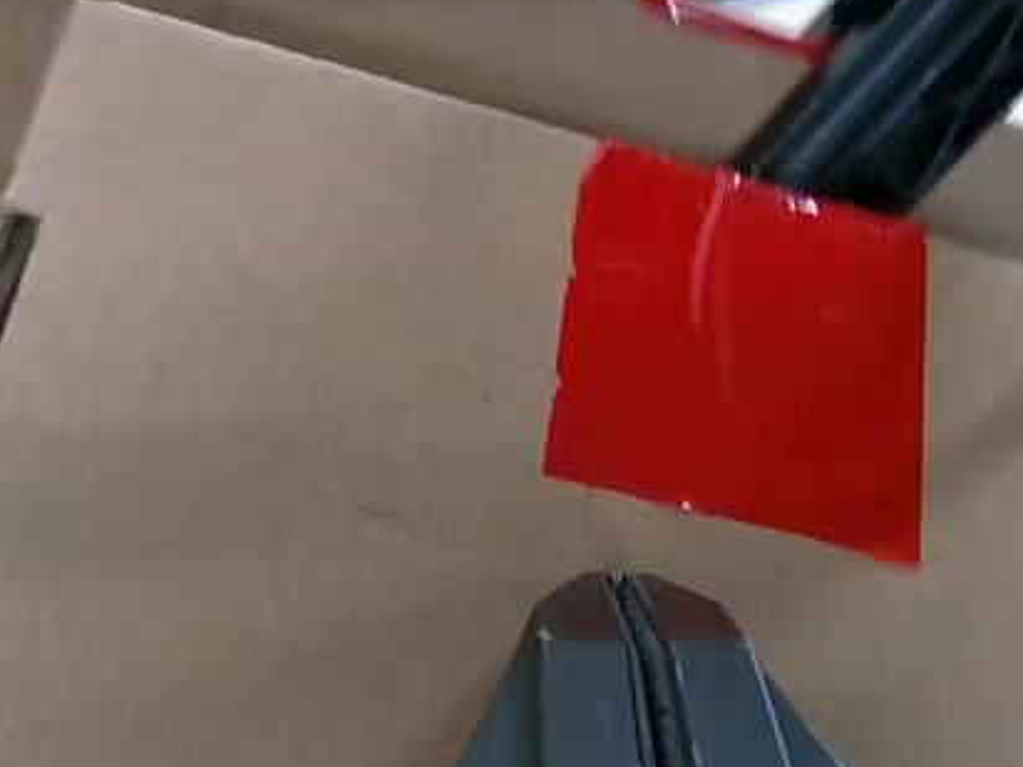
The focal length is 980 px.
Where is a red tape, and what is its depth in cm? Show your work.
Pixel: (746, 346)
Edges: (565, 306), (921, 397)
Size in pixels = √((921 - 565)² + (397 - 306)²) = 367 px
Real size ≈ 4.5 cm
Distance from the camera = focal length × real size / size in pixels = 980 × 4.5 / 367 = 12.0 cm
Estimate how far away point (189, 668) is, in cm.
9.5
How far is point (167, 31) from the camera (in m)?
0.111
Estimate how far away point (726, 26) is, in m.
0.123
